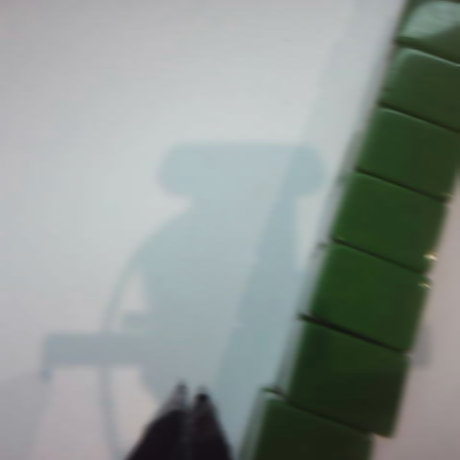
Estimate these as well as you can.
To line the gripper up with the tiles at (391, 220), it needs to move 0.077 m to the right.
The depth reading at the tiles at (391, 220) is 0.186 m.
